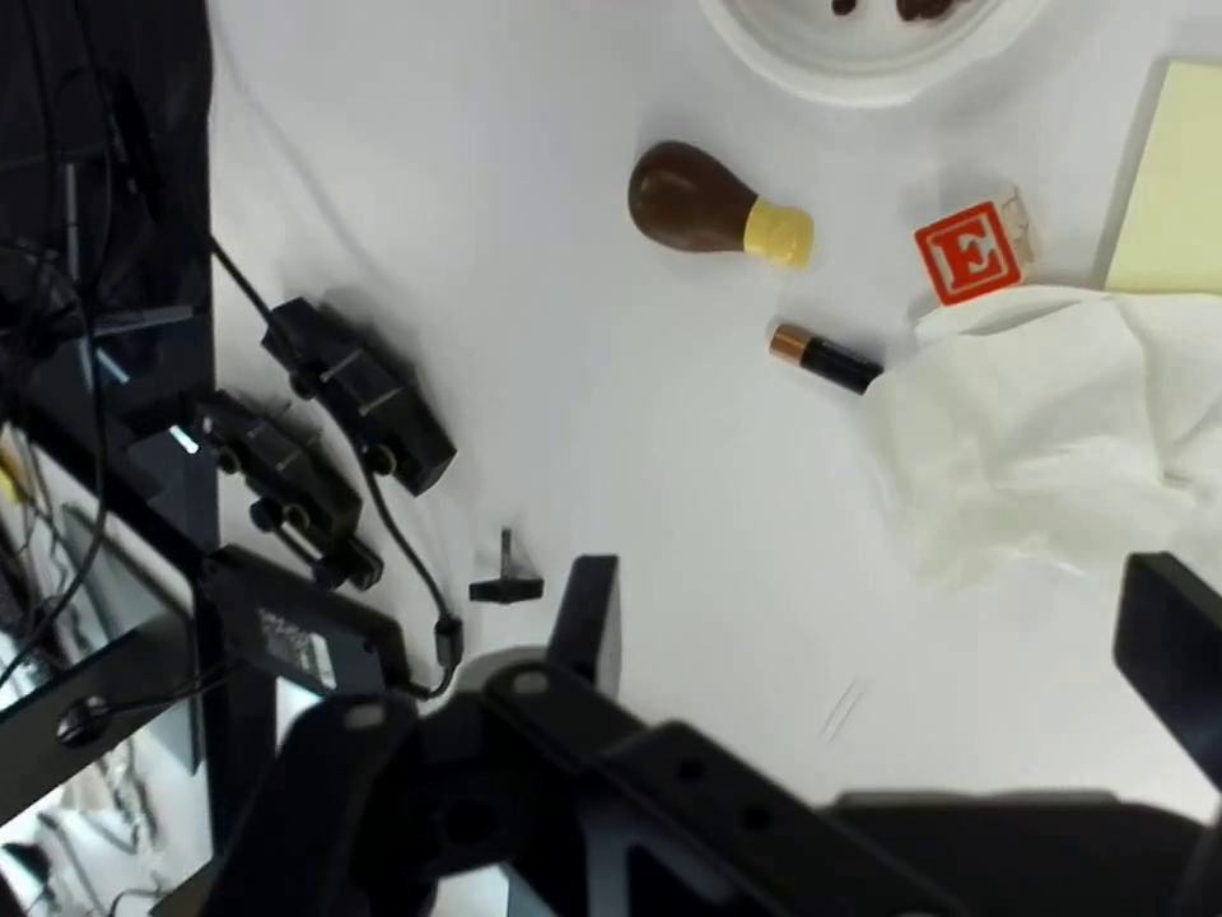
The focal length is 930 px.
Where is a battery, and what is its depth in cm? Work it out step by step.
Position in the image: (826, 357)
Edge pixels: (773, 333), (872, 380)
Size in pixels = √((872 - 773)² + (380 - 333)²) = 110 px
Physical size ≈ 4.7 cm
Depth = focal length × physical size / size in pixels = 930 × 4.7 / 110 = 39.7 cm
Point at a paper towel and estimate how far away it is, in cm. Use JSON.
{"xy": [1074, 440], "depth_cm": 35.1}
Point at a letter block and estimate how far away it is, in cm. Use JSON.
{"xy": [970, 254], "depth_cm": 32.1}
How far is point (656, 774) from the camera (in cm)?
9.0
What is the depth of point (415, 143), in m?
0.466
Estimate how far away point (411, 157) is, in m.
0.472
